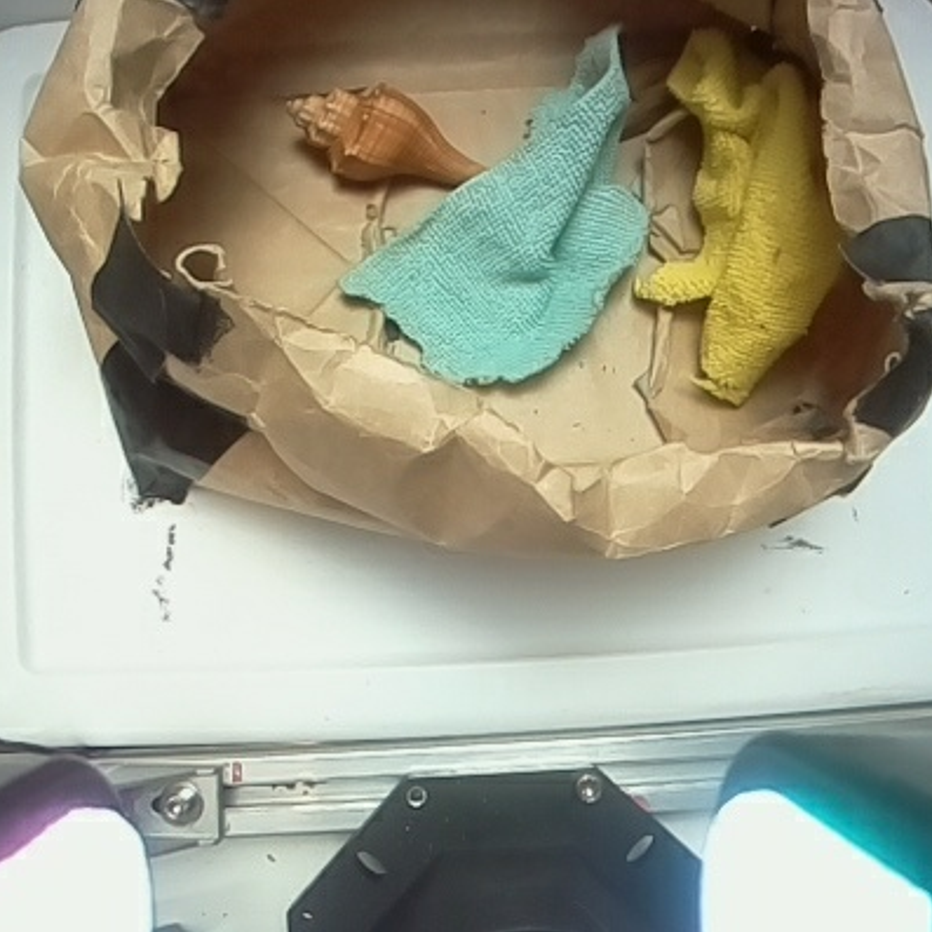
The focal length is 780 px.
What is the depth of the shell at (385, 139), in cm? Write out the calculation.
Physical size: about 3.3 cm
Edge pixels: (384, 181), (388, 87)
Size in pixels = sqrt((388 - 384)^2 + (181 - 87)^2) = 94 px
Depth = focal length * physical size / size in pixels = 780 * 3.3 / 94 = 27.4 cm
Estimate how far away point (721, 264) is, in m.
0.279
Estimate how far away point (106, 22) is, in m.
0.199
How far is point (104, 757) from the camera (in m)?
0.298
